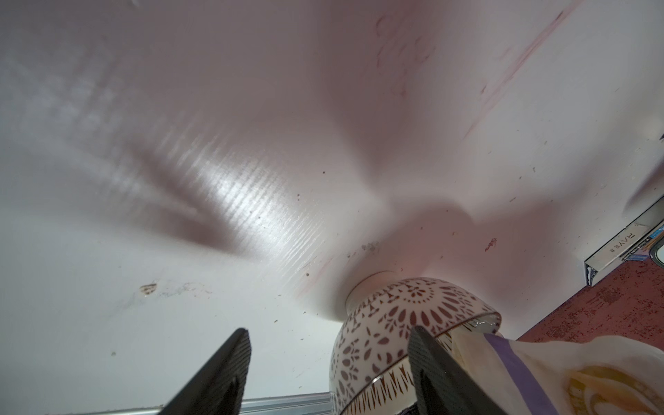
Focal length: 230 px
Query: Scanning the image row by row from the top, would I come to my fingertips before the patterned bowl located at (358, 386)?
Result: Yes
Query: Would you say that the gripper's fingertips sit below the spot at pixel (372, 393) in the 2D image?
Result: No
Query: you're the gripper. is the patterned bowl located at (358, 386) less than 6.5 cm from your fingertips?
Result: Yes
